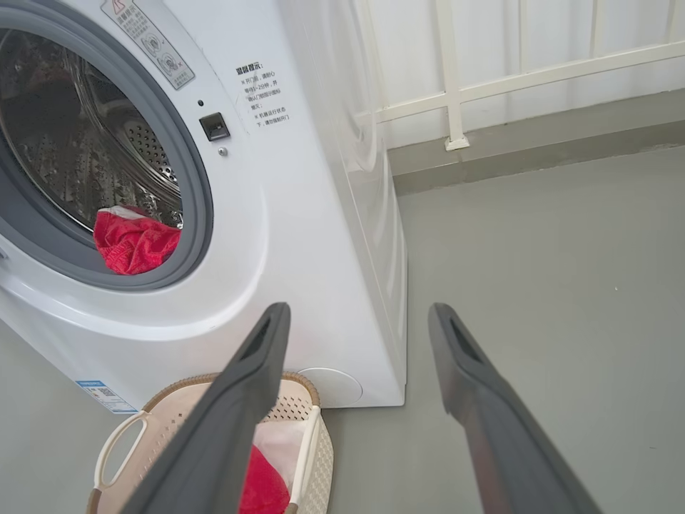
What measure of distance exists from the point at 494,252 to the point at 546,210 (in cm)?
21.2

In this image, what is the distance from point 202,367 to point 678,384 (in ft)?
2.28

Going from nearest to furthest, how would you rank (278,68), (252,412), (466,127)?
(252,412) < (278,68) < (466,127)

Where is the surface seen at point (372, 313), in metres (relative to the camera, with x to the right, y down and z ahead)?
(0.035, 0.068, 0.416)

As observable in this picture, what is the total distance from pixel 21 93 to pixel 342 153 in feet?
1.83

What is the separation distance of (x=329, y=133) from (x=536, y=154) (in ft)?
3.08

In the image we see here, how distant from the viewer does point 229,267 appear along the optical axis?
0.43 metres

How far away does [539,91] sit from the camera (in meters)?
1.17

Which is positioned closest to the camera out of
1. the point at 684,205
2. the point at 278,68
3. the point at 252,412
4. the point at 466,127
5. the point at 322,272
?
the point at 252,412

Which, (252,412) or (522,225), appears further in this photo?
(522,225)

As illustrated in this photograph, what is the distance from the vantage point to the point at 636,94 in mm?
1127

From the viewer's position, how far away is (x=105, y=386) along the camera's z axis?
617 mm

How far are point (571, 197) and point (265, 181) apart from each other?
875 millimetres

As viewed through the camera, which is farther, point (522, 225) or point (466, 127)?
point (466, 127)

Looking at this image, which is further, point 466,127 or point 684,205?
point 466,127

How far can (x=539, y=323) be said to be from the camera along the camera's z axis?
61.4cm

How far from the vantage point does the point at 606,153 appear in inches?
39.28

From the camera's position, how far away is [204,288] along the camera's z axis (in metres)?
0.46

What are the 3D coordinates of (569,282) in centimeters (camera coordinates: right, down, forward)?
(44.0, 5.0, 67.2)

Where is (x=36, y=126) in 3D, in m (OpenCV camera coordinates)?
(-0.507, -0.216, 0.583)

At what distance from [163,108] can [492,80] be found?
111.2cm

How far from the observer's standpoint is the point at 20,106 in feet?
1.75

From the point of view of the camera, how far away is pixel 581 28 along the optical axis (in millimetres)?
1012
